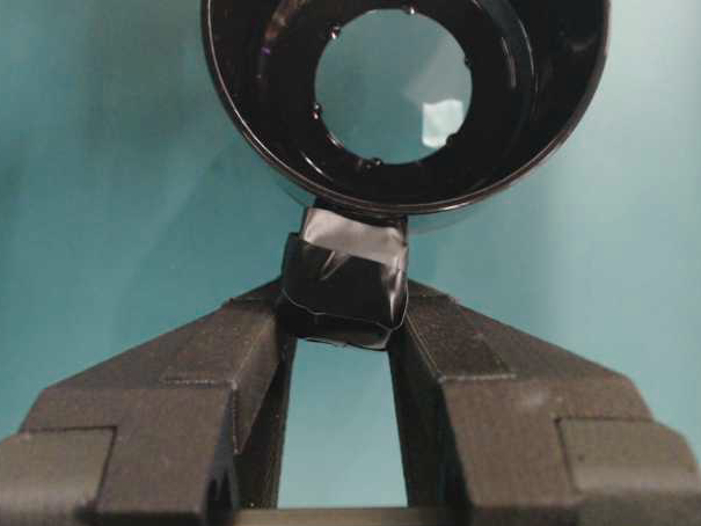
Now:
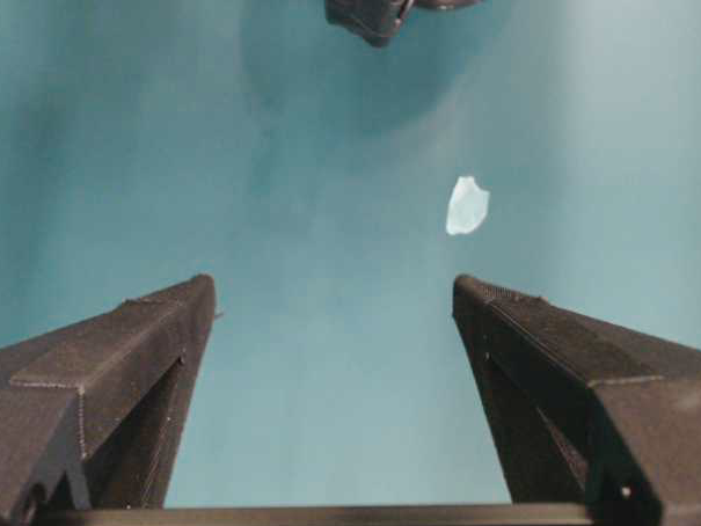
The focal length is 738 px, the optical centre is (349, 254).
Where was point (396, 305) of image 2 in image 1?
out of view
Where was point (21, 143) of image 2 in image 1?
out of view
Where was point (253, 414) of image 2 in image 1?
out of view
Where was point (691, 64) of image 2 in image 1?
[694, 287]
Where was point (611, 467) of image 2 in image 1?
on the gripper
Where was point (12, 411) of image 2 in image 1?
on the gripper
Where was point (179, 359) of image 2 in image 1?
on the gripper
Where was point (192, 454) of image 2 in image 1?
out of view
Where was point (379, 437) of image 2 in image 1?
out of view
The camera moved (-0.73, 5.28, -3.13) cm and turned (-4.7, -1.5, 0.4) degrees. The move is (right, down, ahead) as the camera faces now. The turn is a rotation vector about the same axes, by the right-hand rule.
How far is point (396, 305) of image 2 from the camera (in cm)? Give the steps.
Same point in image 1: out of view, so can't triangulate
Depth ~ 23.2 cm
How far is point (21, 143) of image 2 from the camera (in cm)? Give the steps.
Same point in image 1: out of view, so can't triangulate
Depth ~ 23.8 cm
